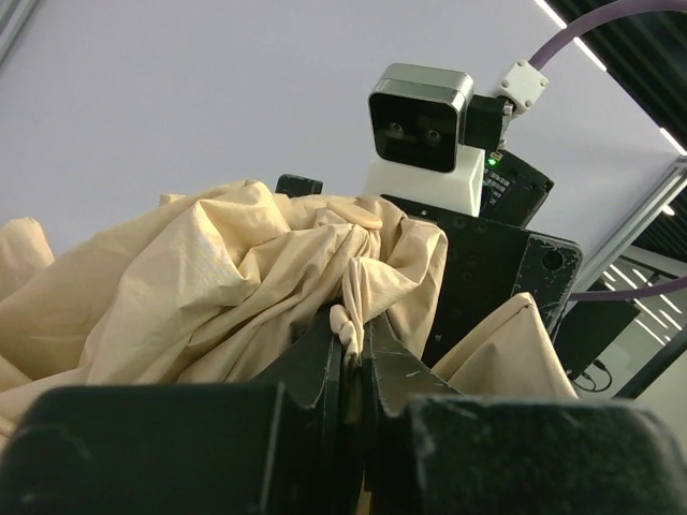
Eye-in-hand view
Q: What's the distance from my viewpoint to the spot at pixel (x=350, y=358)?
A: 9.7 cm
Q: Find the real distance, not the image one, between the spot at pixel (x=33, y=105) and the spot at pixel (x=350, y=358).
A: 81.8 cm
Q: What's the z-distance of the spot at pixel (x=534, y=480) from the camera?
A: 3.0 cm
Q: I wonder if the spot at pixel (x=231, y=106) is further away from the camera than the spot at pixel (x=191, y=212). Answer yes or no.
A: Yes
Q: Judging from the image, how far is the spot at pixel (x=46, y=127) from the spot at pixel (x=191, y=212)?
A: 73.9 cm
